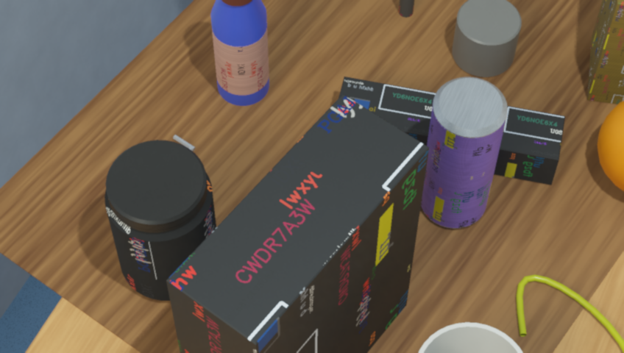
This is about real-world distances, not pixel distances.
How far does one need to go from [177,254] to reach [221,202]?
0.117 metres

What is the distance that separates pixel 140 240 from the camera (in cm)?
89.7

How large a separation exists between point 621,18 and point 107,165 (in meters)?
0.422

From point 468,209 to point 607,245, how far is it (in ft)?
0.380

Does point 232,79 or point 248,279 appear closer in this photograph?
point 248,279

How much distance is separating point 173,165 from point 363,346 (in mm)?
189

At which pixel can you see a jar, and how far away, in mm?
[157, 212], 886 mm

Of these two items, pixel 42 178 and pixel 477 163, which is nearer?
pixel 477 163

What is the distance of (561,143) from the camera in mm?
1012

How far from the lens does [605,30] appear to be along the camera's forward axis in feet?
3.354

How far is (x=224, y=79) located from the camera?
1.054 metres

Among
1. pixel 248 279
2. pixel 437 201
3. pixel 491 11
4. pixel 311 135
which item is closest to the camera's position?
pixel 248 279

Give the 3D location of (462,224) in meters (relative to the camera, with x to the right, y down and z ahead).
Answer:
(0.117, 0.038, 1.005)

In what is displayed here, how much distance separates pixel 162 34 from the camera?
1.117 m

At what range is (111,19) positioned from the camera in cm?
167.0

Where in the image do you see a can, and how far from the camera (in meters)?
(462, 151), 0.918 meters

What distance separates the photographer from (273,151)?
41.43 inches

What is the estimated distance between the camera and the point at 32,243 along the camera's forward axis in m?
1.005

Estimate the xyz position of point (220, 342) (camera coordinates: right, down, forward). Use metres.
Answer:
(-0.054, 0.098, 0.761)
